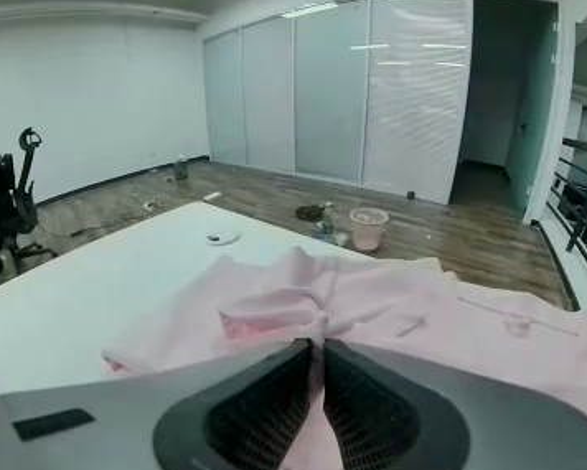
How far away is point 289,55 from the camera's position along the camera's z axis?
9.333ft

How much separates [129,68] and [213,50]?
1375 mm

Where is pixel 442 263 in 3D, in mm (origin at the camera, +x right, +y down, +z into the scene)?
(1066, 215, 1593)

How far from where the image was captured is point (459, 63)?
1857 millimetres

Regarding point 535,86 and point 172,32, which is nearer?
point 535,86

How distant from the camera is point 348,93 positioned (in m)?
2.62

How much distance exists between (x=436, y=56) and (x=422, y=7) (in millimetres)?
587

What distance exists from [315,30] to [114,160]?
342.6cm

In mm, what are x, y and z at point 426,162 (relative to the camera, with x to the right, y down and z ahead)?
(1472, -804, 2448)

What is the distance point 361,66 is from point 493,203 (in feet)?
7.42

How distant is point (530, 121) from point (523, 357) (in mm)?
3478

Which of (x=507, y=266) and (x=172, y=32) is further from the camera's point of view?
(x=172, y=32)

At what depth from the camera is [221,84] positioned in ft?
11.96

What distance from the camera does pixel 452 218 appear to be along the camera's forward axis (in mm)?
2142

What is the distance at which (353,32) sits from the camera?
2287 millimetres

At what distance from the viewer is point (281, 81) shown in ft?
10.05

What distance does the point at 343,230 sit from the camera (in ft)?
6.63

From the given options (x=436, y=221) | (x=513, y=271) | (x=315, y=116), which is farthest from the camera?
(x=315, y=116)

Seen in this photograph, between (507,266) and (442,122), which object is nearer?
(507,266)

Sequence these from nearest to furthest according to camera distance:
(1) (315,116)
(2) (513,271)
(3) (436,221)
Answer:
(2) (513,271)
(3) (436,221)
(1) (315,116)

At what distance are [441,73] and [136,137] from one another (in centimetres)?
423.4

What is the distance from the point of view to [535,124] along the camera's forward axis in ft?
5.99

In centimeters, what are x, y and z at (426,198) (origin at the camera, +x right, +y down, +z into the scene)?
(153.8, -41.3, 261.0)
